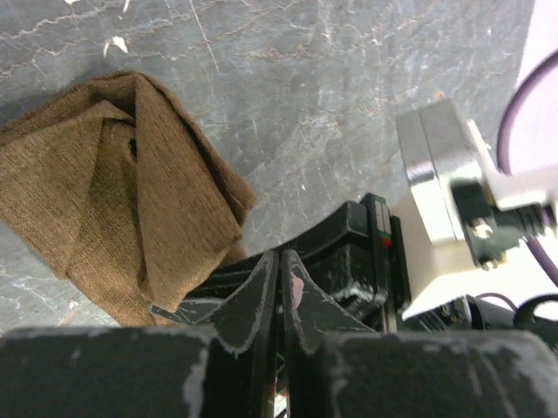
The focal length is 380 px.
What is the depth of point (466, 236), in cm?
12.3
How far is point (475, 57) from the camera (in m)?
0.435
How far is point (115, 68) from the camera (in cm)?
17.0
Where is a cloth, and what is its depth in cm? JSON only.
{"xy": [105, 178], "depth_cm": 17.5}
